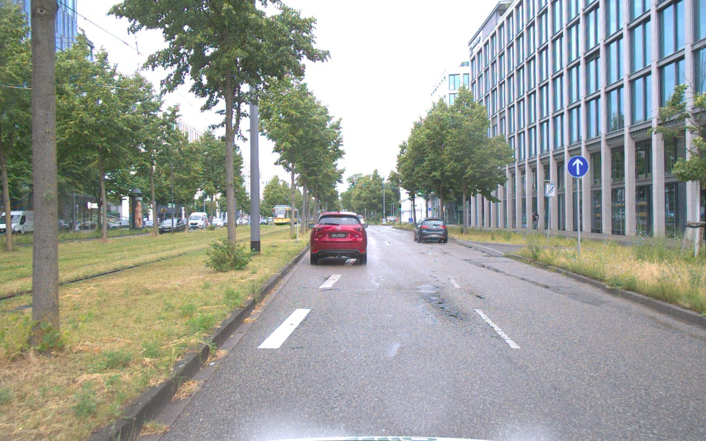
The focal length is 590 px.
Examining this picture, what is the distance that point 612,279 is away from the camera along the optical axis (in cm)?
1262

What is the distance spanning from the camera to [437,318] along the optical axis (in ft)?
29.5

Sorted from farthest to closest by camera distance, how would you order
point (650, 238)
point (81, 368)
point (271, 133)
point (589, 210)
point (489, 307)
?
1. point (589, 210)
2. point (271, 133)
3. point (650, 238)
4. point (489, 307)
5. point (81, 368)

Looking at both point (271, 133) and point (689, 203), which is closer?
point (271, 133)

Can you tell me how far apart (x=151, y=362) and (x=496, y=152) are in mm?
39482

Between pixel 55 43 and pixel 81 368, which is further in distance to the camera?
pixel 55 43

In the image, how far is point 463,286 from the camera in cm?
1307

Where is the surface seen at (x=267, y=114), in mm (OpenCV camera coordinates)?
(-5280, -5691, 34548)

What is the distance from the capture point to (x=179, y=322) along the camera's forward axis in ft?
24.4

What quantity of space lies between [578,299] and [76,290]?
9552 millimetres

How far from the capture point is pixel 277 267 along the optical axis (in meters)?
15.7

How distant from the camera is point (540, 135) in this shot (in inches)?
2385

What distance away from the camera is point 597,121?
4782cm

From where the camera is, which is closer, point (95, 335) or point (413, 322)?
point (95, 335)

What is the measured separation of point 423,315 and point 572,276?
726cm

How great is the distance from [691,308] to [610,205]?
39200mm

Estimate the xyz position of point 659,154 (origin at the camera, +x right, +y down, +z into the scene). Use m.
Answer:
(19.27, -3.83, 38.08)

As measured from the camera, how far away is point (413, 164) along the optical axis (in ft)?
182

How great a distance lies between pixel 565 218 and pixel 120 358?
5227cm

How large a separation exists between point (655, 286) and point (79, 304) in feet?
31.8

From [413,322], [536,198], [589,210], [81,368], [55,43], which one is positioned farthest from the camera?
[536,198]

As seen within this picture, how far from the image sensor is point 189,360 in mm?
5642

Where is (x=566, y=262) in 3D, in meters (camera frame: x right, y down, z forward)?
(5.82, 1.22, 16.66)
